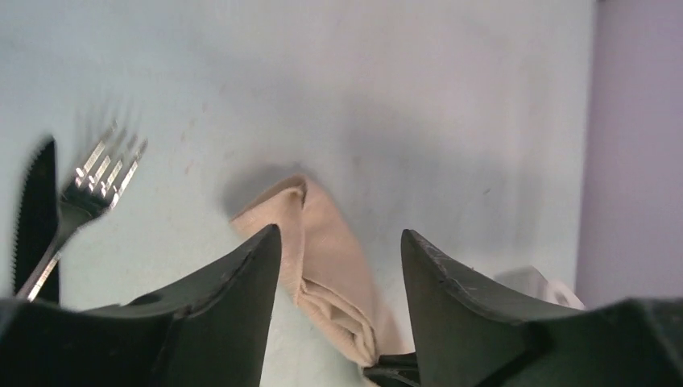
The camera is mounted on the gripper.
> side-to-side offset of the napkin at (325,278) from fingertips
left: 0.012 meters
> Sideways, where's the knife compared to the fingertips?
left: 0.172 meters
> What is the distance that the fingertips are from the silver fork?
roughly 0.165 meters
> Would the knife remain out ahead of the end effector after it moves 0.079 meters forward? Return a boolean.
false
